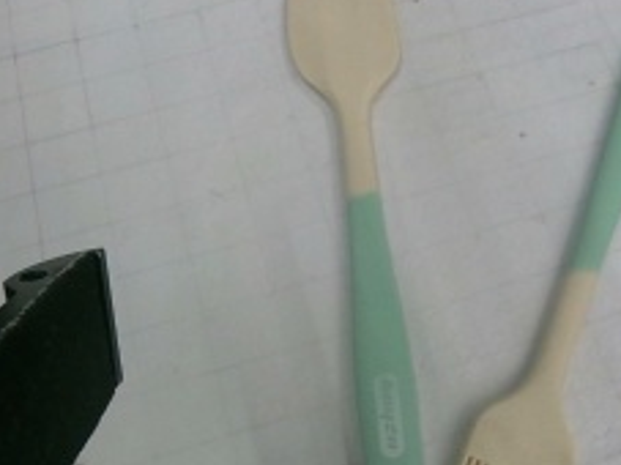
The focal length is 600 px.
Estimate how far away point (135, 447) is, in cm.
18.0
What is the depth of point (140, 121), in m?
0.22
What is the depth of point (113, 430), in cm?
18.2
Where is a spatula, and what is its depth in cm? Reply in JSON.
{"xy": [340, 6], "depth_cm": 23.1}
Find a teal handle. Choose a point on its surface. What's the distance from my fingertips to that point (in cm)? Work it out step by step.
Where the fingertips would meet: at (381, 279), depth ≈ 11.2 cm
Teal handle: at (387, 430), depth ≈ 18.1 cm
Ahead = object depth − fingertip depth = 18.1 − 11.2 = 6.9 cm
Right of the fingertips ≈ 0.7 cm
Down from the fingertips ≈ 5.0 cm
Total distance = √(ahead² + right² + down²) = √(6.9² + 0.7² + 5.0²) = 8.5 cm
